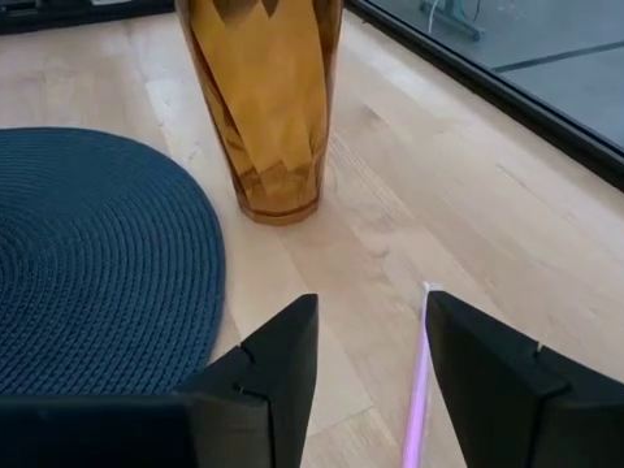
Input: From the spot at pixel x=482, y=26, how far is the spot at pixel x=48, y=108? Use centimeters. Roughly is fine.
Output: 311 cm.
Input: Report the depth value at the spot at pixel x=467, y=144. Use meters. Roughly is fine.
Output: 0.35 m.
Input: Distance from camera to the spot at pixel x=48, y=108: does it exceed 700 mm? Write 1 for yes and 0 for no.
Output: 0
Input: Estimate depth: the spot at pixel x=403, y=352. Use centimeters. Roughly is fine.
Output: 22 cm.
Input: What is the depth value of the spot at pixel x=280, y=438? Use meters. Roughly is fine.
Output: 0.06 m.
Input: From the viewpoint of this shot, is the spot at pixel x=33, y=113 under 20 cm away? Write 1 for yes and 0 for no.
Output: 0
